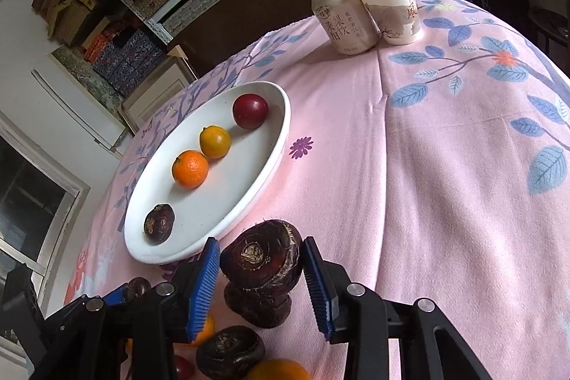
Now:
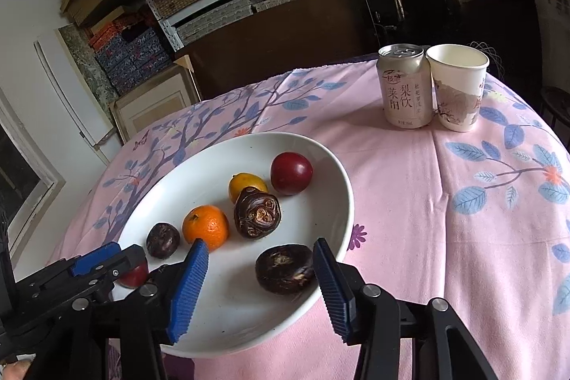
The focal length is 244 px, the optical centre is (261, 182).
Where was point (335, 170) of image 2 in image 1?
[280, 97]
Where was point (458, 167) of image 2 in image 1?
[398, 71]
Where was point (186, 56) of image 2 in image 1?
[177, 46]
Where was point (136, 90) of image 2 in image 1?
[139, 88]
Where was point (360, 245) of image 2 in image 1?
[307, 152]
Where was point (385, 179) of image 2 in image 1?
[331, 97]
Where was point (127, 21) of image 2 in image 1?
[115, 28]
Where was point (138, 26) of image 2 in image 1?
[126, 31]
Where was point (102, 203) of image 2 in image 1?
[120, 187]
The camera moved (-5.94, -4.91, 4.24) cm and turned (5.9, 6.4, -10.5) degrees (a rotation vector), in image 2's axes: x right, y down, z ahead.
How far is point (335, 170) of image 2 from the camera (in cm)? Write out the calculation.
Same point in image 1: (280, 97)
Lens distortion: small
With the camera's turn undone = (280, 97) rotated by (-5.9, -6.4, 10.5) degrees = (265, 127)
Disparity in x = 265 - 335 = -70 px
Pixels from centre = 265 - 261 = 4 px
Depth = (focal length * move right - pixels from centre * move ahead) / disparity = (244 * (-5.94) - 4 * 4.24) / (-70) = (-1449.36 - 16.96) / (-70) = -1466.32 / (-70) = 20.9 cm
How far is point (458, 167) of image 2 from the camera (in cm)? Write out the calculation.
Same point in image 1: (398, 71)
Lens distortion: too large to triangulate
Estimated depth ~ 17.6 cm
